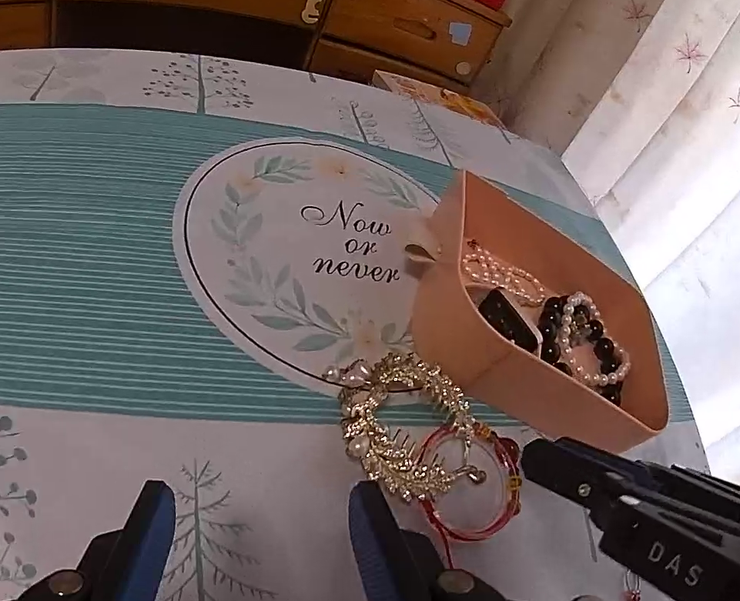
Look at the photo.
Input: How far does the camera sit from the spot at column 338, row 381?
Output: The spot at column 338, row 381 sits about 0.218 m away.
Input: which of the spot at column 492, row 525 and the spot at column 326, row 565 does the camera see from farther away
Output: The spot at column 492, row 525 is deeper.
Input: Depth to the spot at column 77, row 262, please.
Output: It's roughly 0.198 m from the lens.
